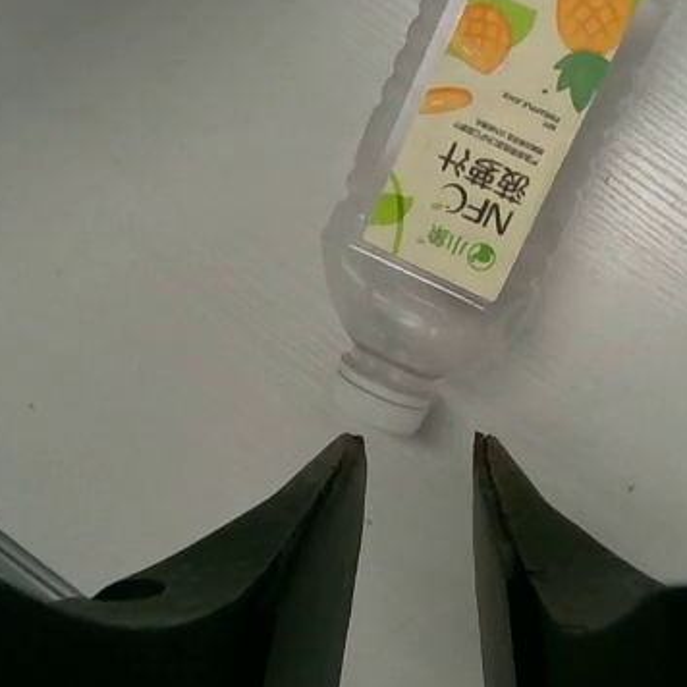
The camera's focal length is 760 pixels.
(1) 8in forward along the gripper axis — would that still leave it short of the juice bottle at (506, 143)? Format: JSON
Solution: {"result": false}
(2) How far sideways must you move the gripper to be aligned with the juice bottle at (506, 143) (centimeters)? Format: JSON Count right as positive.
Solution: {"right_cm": 2.4}
